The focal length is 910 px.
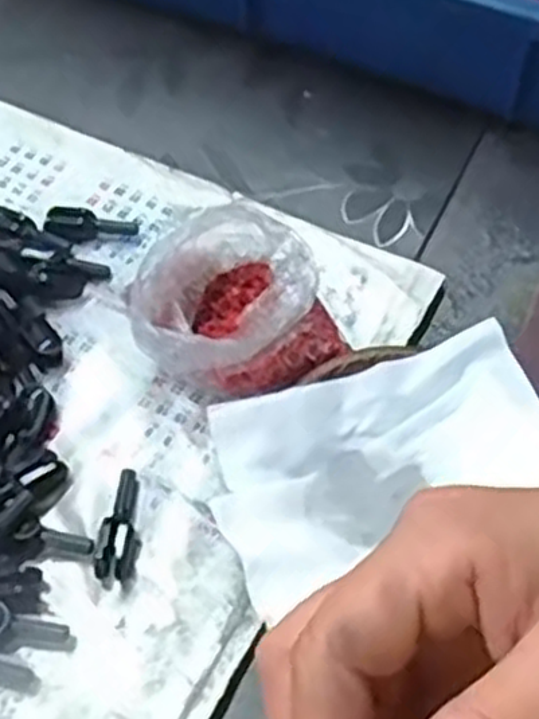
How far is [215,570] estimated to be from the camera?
0.341 metres

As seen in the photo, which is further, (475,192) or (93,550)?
(475,192)

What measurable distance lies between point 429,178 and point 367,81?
0.244ft

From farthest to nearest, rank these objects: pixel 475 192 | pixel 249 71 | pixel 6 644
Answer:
1. pixel 249 71
2. pixel 475 192
3. pixel 6 644

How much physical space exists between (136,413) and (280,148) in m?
0.166

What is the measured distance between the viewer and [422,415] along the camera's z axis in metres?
0.359

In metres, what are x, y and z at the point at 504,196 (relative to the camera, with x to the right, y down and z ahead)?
(0.115, -0.080, 0.441)

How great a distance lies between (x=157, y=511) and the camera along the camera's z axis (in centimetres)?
35.4

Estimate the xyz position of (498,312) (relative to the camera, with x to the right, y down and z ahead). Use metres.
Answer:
(0.101, -0.021, 0.401)

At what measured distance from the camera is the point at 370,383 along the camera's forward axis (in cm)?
36.0

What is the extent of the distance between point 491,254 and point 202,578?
19.8 cm

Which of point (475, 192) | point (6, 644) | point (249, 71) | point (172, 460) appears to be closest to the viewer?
point (6, 644)

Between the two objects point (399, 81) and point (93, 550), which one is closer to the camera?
point (93, 550)

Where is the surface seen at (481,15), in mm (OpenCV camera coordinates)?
(95, -155, 402)

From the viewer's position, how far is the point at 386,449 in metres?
0.357

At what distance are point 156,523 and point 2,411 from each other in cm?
7.7

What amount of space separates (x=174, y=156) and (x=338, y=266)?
11.0 cm

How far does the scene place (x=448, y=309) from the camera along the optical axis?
40.4 cm

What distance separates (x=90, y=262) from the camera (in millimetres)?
414

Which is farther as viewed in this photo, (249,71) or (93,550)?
(249,71)

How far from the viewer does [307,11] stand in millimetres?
461

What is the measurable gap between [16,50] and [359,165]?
210 millimetres

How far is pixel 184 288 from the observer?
385mm
